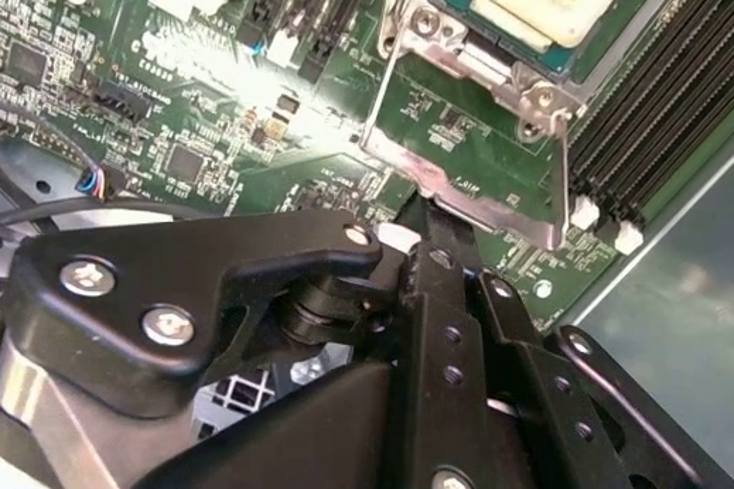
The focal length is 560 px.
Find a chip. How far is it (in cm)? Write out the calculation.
Location: (26, 65)
Edge pixels: (19, 83), (31, 48)
Span in pixels = √((31 − 19)² + (83 − 48)²) = 37 px
True span ≈ 1.3 cm
Distance from the camera = focal length × true span / span in pixels = 560 × 1.3 / 37 = 19.7 cm
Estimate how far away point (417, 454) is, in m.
0.065
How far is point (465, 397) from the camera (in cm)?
7.9
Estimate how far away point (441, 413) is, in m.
0.073
